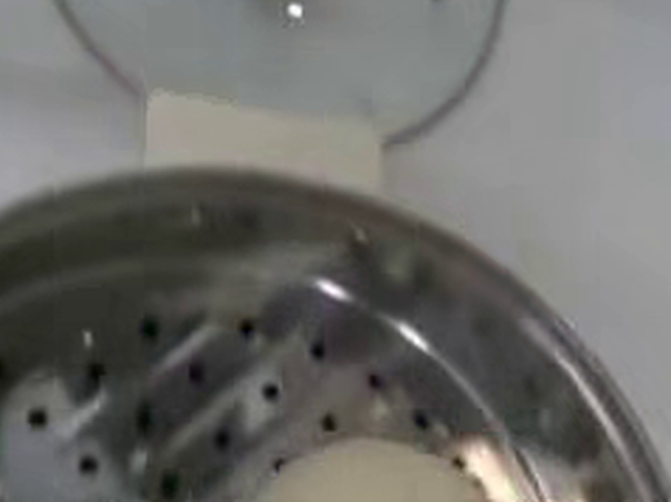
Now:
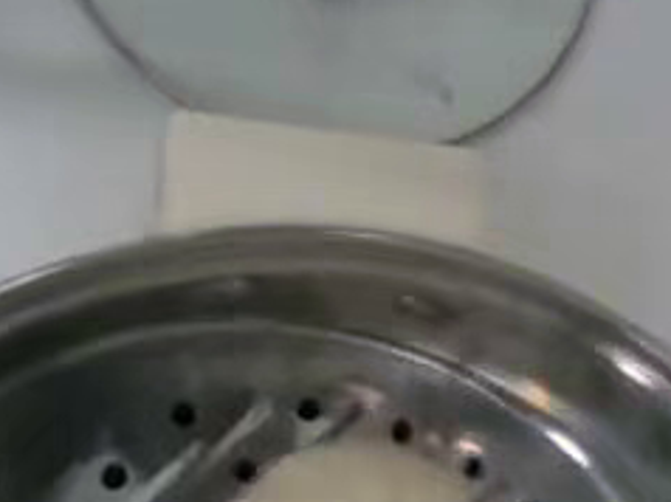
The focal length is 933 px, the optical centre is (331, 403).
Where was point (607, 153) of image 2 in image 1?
[505, 162]
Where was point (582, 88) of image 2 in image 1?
[484, 107]
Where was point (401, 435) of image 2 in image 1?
[322, 353]
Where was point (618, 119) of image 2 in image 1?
[515, 135]
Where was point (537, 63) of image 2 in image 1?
[446, 84]
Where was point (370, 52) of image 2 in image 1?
[307, 69]
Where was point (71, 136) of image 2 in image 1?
[51, 128]
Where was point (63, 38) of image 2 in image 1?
[46, 45]
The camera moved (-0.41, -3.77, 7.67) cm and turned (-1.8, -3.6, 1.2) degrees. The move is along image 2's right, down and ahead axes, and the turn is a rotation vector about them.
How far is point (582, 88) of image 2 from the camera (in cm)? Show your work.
Same point in image 1: (484, 107)
Lens distortion: small
Corrected for the turn = (484, 107) rotated by (1.8, 3.6, -1.2) degrees = (540, 67)
Parallax in x = 540 - 582 = -42 px
Pixels from centre = 540 - 331 = 209 px
Depth = (focal length × move right - pixels from centre × move ahead) / parallax = (933 × (-0.41) - 209 × 7.67) / (-42) = (-382.53 - 1603.03) / (-42) = -1985.56 / (-42) = 47.3 cm
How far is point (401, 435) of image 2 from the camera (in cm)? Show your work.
Same point in image 1: (322, 353)
Lens distortion: small
Corrected for the turn = (322, 353) rotated by (1.8, 3.6, -1.2) degrees = (379, 323)
Parallax in y = 323 - 435 = -112 px
Pixels from centre = 323 - 403 = -80 px
Depth = (focal length × move down - pixels from centre × move ahead) / parallax = (933 × (-3.77) - (-80) × 7.67) / (-112) = (-3517.41 - (-613.6)) / (-112) = -2903.81 / (-112) = 25.9 cm
